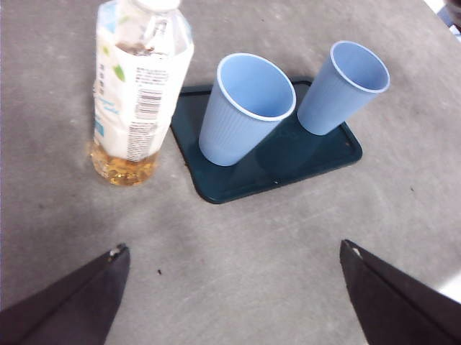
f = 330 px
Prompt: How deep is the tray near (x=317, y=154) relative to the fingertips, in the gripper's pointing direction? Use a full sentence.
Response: In the gripper's forward direction, the gap from the tips to the tray near (x=317, y=154) measures 32.6 cm.

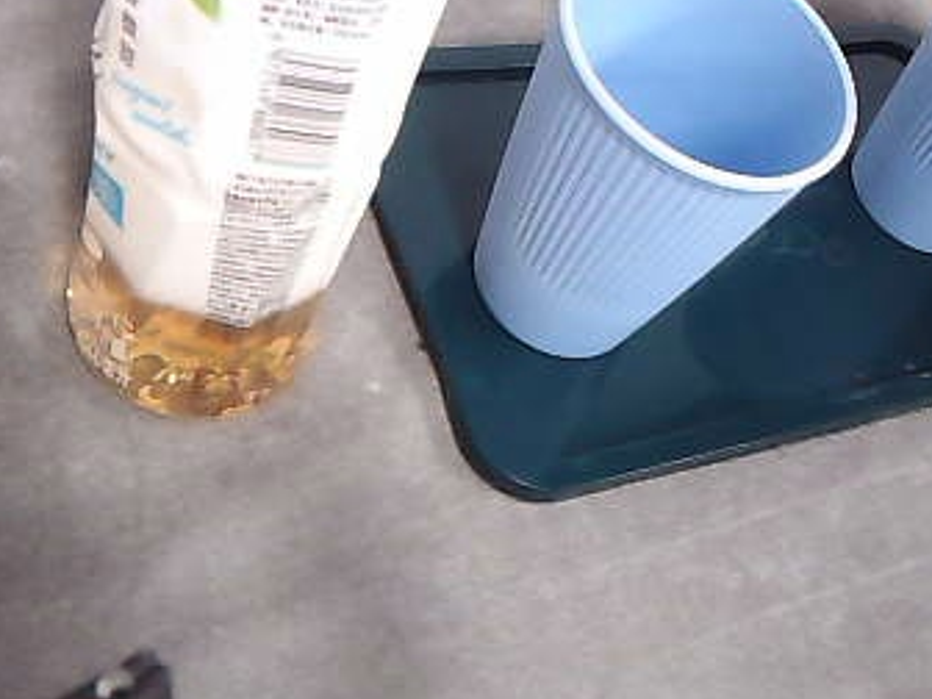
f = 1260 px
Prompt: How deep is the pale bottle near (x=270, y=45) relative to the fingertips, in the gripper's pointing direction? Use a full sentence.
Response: In the gripper's forward direction, the gap from the tips to the pale bottle near (x=270, y=45) measures 12.2 cm.

